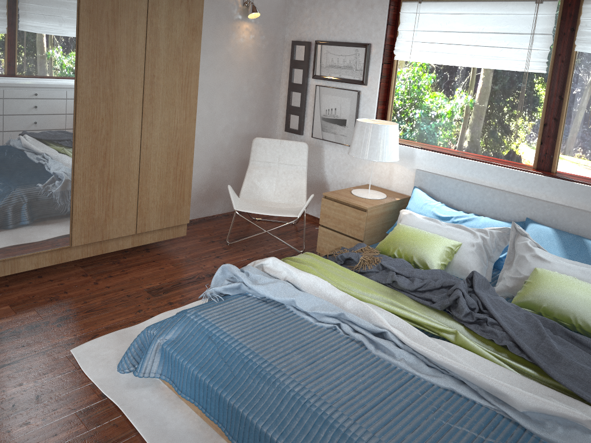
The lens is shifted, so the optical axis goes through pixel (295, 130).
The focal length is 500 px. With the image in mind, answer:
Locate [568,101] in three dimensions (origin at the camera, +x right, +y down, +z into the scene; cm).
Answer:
(184, -19, 340)

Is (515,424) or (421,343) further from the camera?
(421,343)

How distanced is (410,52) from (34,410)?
3.41 meters

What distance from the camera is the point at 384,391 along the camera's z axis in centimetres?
194

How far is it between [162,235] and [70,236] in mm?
690

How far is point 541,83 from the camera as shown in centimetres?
351

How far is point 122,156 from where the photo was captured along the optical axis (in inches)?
131

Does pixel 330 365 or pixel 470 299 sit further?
pixel 470 299

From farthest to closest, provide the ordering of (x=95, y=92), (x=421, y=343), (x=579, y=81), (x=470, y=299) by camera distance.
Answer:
(x=579, y=81), (x=95, y=92), (x=470, y=299), (x=421, y=343)

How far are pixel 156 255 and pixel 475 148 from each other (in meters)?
2.54

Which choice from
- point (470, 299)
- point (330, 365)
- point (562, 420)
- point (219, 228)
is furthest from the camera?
point (219, 228)

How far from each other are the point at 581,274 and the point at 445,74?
1810 millimetres

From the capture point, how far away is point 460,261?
310 centimetres

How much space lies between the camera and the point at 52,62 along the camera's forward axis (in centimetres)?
292

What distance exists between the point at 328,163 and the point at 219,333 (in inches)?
103

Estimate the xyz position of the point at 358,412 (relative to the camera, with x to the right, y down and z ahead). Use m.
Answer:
(0.22, 1.01, 1.81)

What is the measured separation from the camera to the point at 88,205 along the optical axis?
320cm

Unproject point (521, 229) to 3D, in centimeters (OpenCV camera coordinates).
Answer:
(139, 61, 309)

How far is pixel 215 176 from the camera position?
468cm

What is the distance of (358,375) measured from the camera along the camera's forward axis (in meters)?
2.01

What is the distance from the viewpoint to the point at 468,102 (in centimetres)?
389

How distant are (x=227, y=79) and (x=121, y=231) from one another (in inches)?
68.7

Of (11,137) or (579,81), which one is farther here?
(579,81)
